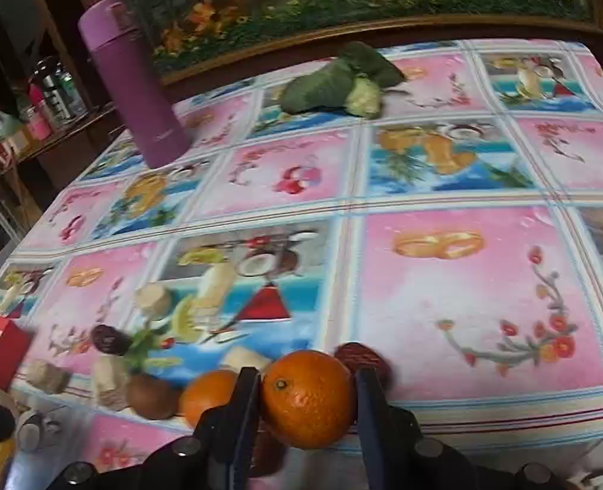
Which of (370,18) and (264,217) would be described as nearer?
(264,217)

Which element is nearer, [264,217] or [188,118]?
[264,217]

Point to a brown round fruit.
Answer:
[153,397]

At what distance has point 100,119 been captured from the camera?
50.66 inches

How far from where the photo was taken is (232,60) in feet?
3.77

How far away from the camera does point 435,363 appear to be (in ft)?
0.48

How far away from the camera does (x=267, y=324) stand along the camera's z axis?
0.19m

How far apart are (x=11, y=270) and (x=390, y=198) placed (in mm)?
437

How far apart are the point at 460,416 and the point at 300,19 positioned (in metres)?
1.30

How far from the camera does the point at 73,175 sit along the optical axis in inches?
56.30

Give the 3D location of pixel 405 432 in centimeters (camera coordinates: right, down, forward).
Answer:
(2.7, 4.7, 8.2)

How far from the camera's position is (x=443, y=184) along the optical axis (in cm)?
24.5

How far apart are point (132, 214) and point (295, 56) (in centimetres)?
98.0

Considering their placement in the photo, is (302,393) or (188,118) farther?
(188,118)

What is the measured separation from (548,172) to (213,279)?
10.04 inches

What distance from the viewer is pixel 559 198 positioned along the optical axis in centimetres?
20.4

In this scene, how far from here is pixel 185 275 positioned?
0.800ft

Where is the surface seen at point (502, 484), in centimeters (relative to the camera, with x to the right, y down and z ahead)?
(4.6, 5.2, 6.0)

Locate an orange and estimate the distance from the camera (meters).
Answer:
[308, 399], 0.102 meters
